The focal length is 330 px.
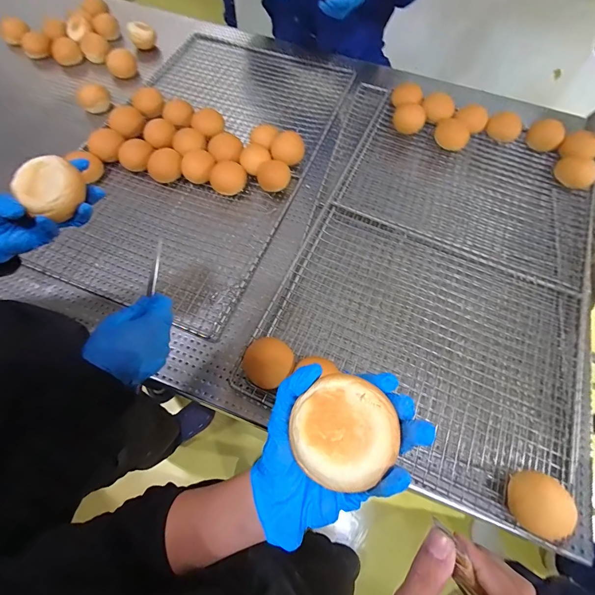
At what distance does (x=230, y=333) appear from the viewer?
0.602 metres

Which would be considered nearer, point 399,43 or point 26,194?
point 26,194

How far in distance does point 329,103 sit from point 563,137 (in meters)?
0.560

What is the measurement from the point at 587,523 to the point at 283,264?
64.1 centimetres

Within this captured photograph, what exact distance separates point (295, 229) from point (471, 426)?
19.07 inches

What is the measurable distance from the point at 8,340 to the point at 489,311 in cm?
87.3

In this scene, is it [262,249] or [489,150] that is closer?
[262,249]

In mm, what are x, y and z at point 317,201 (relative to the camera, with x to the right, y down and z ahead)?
(44, -215, 727)

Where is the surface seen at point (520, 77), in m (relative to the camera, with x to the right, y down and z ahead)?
(0.971, -0.958, 1.424)

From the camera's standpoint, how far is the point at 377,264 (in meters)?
0.658

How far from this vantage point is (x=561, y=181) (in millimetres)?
740

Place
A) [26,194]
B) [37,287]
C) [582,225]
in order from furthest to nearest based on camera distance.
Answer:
[582,225] > [37,287] > [26,194]

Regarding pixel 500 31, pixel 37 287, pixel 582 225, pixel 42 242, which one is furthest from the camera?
pixel 500 31

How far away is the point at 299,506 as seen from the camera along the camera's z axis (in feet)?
0.785

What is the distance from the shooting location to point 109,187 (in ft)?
2.414

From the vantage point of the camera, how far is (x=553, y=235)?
2.315 ft

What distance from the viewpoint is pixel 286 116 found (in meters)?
0.860

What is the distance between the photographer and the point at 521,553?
1.085m

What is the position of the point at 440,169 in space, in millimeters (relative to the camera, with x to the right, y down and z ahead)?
(341, -307, 780)

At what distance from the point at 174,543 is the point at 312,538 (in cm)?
26.3

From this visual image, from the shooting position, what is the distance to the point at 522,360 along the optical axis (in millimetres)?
583

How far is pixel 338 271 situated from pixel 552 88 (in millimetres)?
1520

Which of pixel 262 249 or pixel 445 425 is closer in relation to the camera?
pixel 445 425
